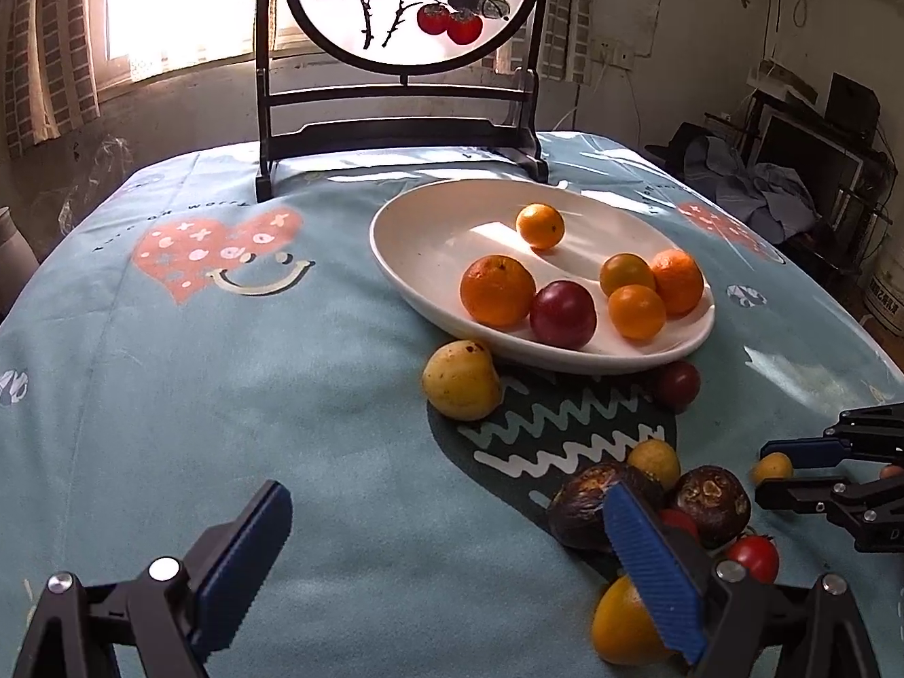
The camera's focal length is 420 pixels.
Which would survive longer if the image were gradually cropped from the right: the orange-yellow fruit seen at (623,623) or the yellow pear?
the yellow pear

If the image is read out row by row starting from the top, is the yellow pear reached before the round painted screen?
no

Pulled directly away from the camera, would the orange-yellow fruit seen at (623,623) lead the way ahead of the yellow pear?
no

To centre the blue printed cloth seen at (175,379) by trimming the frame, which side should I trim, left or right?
right

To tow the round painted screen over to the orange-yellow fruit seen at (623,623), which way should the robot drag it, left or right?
right

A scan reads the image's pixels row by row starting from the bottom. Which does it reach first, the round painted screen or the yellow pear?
the yellow pear

